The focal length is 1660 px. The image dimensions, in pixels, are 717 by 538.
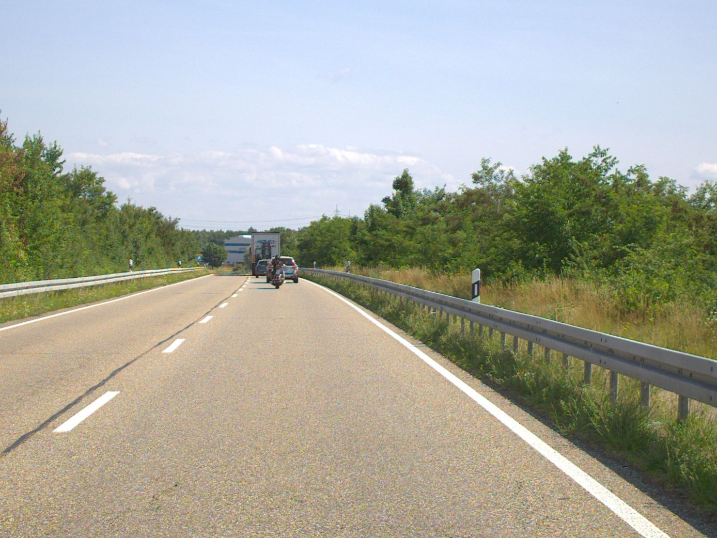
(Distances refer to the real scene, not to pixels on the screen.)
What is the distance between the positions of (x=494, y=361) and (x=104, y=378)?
16.2 feet

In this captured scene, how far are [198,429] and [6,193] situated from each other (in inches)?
1705

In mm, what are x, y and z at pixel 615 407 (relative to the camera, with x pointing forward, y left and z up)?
(14330, -2206, -1181)

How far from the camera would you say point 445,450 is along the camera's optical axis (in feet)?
41.6

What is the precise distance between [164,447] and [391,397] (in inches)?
187

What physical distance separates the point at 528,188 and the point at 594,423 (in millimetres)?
49472

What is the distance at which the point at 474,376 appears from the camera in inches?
781

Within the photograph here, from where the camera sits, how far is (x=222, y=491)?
419 inches

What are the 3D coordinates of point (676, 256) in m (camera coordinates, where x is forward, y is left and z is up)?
(38.36, -7.31, 0.29)

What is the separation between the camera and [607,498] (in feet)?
33.5

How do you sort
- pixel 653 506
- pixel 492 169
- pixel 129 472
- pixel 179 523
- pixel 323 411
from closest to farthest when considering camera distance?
pixel 179 523 → pixel 653 506 → pixel 129 472 → pixel 323 411 → pixel 492 169

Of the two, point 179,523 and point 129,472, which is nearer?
point 179,523

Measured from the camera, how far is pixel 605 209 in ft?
154

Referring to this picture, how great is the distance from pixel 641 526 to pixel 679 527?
8.8 inches

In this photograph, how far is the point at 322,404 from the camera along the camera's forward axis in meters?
16.4

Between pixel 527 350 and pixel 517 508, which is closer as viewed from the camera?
pixel 517 508

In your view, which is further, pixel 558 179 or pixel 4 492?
pixel 558 179

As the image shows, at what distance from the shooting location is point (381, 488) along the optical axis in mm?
10670

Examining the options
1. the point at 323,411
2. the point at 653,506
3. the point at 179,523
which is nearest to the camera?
the point at 179,523

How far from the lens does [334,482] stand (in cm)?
1084

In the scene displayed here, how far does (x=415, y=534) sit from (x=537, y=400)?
7719 millimetres

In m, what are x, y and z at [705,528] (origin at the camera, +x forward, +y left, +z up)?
(9.14, -1.90, -1.41)

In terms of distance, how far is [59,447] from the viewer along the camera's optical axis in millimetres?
12825
